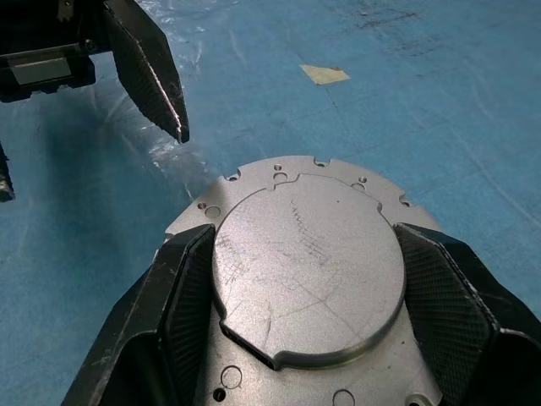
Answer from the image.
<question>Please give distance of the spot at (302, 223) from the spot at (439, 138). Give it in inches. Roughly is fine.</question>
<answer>5 in</answer>
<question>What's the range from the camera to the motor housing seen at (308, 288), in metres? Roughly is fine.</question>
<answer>0.09 m</answer>
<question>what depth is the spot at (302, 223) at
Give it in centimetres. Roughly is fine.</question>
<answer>10 cm</answer>
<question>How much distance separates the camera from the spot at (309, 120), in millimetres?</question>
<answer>194 mm</answer>
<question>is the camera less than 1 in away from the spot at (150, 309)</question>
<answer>no</answer>
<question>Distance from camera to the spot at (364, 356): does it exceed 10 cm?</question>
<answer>no</answer>
